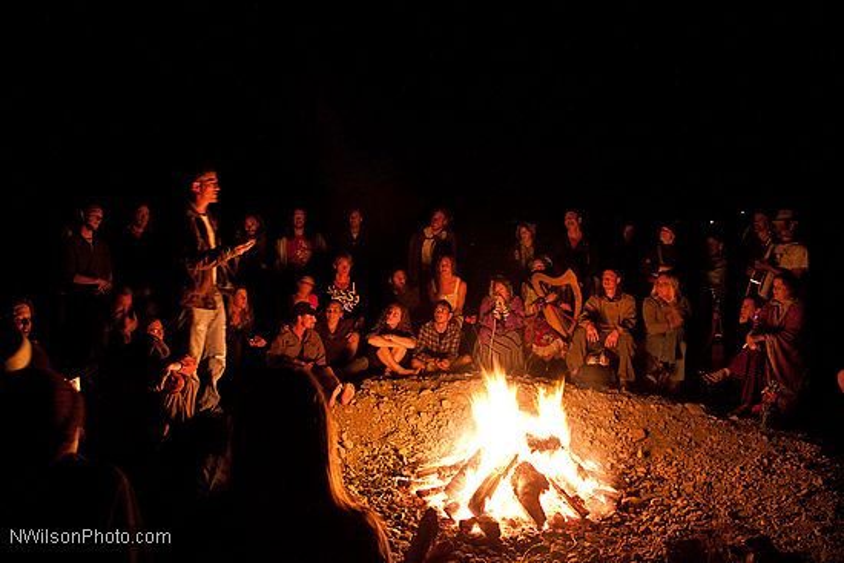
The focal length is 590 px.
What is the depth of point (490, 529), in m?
4.383
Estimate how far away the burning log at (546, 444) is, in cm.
516.4
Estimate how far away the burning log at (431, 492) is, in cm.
502.0
